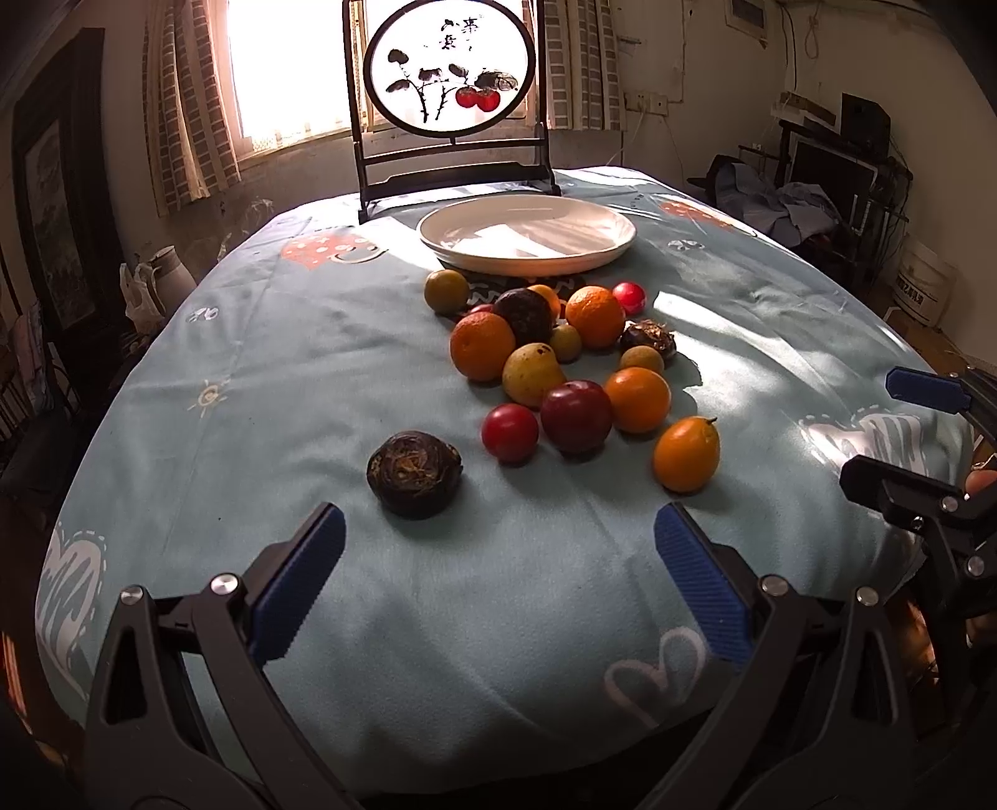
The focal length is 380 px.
Q1. If a robot wrongly reported which side of the dark brown wrinkled fruit located at x=413, y=473 the dark purple fruit located at x=642, y=333 is on, what did it report, left or right?
A1. left

Q2. In pixel coordinates with the origin at the top-left and y increasing downward, which has the larger y value: the dark brown wrinkled fruit located at x=413, y=473 or the dark purple fruit located at x=642, y=333?
A2. the dark brown wrinkled fruit

Q3. When shrinking the frame from the left edge only, which survives the crop longest, the dark red apple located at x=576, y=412 or the dark brown wrinkled fruit located at x=413, y=473?
A3. the dark red apple

